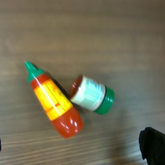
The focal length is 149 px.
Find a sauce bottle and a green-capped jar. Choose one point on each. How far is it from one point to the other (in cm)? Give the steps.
Sauce bottle: at (53, 101), depth ≈ 29.9 cm
Green-capped jar: at (93, 95), depth ≈ 30.7 cm
Gap in the image plane ≈ 8.2 cm
Depth gap = 30.7 − 29.9 = 0.8 cm
Distance = √(gap in the image plane² + depth gap²) = √(8.2² + 0.8²) = 8.2 cm
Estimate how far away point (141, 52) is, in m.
0.425
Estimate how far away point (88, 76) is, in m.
0.379
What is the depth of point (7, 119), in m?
0.325
